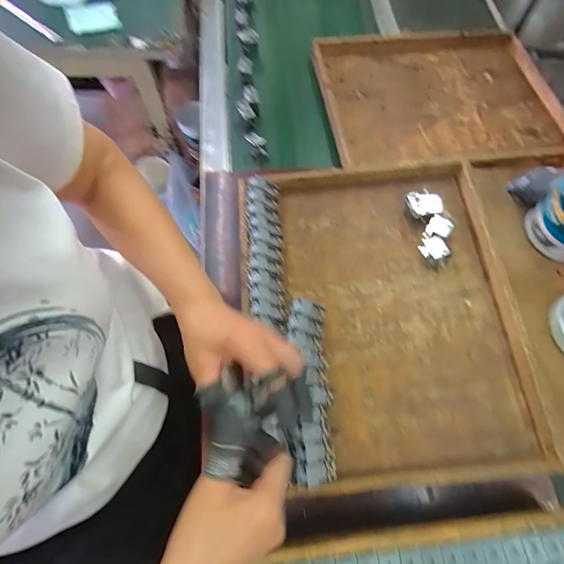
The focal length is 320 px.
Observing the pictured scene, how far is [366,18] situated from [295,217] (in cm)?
66.7

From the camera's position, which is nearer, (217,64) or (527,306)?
(527,306)

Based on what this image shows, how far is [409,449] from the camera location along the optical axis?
392mm

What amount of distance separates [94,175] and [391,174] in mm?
440

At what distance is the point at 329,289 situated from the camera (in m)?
0.508

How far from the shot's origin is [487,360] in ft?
1.376

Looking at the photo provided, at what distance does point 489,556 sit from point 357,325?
1.020 ft

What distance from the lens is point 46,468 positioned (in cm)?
23.0

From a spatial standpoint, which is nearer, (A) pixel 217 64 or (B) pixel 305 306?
(B) pixel 305 306

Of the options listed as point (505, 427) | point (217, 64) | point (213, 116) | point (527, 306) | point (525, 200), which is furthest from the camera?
point (217, 64)

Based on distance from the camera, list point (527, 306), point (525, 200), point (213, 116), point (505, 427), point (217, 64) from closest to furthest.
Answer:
point (505, 427) < point (527, 306) < point (525, 200) < point (213, 116) < point (217, 64)

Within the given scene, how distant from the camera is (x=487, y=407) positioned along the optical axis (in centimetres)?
39.6

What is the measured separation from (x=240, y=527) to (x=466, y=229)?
1.678 ft

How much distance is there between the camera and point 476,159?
59.7 centimetres

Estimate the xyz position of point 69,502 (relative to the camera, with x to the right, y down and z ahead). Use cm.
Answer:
(-22.1, 23.4, 34.0)

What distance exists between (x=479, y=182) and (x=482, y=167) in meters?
0.027

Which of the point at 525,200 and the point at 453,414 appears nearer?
the point at 453,414

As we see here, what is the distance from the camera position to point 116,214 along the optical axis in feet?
1.142

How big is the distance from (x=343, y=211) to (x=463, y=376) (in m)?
0.329

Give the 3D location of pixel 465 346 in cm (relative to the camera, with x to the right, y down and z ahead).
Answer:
(27.3, 9.5, 43.9)

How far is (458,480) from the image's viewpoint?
0.345 m

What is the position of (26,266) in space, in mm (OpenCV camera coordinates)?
(-159, -8, 223)

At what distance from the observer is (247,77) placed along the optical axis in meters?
0.714
